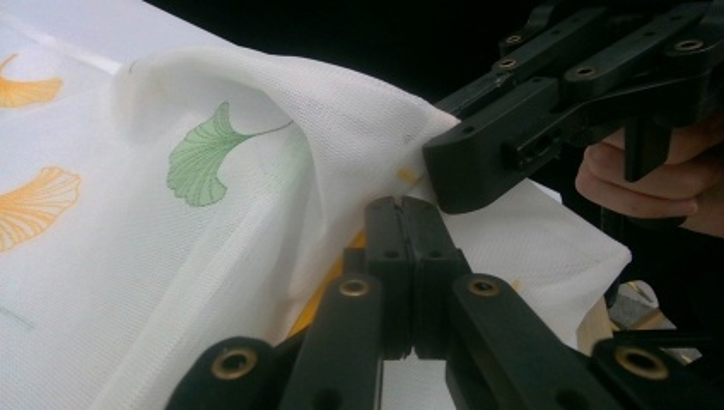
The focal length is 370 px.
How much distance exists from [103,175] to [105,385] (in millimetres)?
100

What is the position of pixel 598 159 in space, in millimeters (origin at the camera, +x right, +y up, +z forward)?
(126, 23, 194)

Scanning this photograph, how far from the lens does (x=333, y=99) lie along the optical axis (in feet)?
0.325

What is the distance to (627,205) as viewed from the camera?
7.79 inches

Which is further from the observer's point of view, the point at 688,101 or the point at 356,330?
the point at 688,101

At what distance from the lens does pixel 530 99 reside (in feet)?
0.429

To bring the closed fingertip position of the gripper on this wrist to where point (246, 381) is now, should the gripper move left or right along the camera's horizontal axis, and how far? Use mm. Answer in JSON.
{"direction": "left", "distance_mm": 27}

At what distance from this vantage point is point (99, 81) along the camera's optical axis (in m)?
0.224

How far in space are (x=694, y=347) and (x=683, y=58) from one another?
4.276 feet

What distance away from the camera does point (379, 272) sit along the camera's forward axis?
0.076 m

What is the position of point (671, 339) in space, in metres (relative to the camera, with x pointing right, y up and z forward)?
(0.882, -0.382, 1.037)

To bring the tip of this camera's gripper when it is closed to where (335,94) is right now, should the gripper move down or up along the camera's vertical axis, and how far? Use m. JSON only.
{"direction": "up", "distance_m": 0.036}

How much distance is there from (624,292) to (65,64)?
173.7 cm

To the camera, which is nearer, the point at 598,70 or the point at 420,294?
the point at 420,294

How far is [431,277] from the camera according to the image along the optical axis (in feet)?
0.245

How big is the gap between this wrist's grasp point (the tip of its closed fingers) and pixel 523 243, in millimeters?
72

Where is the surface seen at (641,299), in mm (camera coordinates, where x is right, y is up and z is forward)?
(1069, -364, 1394)

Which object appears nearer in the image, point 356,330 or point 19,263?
point 356,330

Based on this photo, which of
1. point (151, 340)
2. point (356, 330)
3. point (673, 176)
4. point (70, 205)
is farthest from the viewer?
point (673, 176)

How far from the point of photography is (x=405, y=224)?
3.64 inches

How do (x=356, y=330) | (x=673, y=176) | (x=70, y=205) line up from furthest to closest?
(x=673, y=176) > (x=70, y=205) > (x=356, y=330)

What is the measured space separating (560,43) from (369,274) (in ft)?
0.461

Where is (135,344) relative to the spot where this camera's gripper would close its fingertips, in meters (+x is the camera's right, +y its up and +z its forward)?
(-0.085, -0.040, 0.009)

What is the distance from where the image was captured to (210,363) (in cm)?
5.7

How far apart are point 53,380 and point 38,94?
16.5 cm

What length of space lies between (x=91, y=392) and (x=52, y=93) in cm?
17.5

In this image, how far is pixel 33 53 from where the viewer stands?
22.4cm
